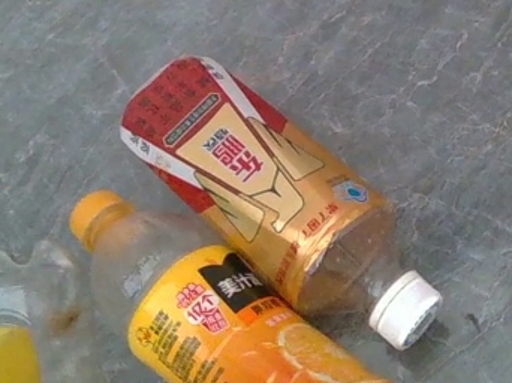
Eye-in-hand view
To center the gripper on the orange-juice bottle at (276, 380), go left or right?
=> Left
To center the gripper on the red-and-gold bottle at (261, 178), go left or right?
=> Left
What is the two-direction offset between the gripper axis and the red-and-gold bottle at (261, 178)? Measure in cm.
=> 2.9 centimeters left, 5.9 centimeters down
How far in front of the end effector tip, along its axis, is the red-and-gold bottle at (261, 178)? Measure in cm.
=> About 15.8 centimeters
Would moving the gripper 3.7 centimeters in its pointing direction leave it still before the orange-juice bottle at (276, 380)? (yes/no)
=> Yes
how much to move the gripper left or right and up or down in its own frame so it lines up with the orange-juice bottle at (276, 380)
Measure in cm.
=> 1.9 centimeters left, 10.6 centimeters down
